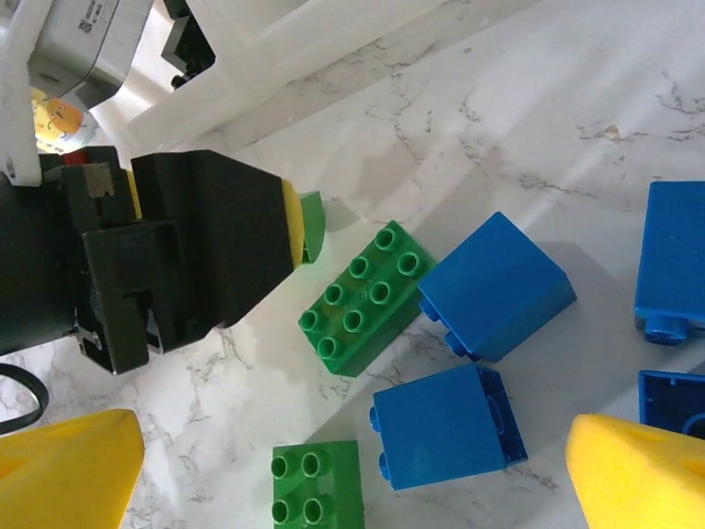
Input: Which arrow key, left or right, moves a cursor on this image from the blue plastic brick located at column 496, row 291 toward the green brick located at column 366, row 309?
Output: Left
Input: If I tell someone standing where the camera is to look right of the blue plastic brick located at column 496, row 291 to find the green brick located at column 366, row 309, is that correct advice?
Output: No
